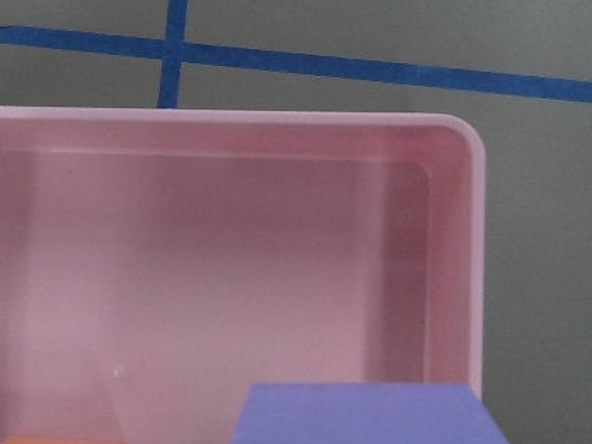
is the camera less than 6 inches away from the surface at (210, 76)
No

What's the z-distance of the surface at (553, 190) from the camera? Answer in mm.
306

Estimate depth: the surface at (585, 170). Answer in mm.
303

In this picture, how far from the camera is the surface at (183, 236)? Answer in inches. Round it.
13

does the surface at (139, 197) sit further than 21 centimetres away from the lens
Yes

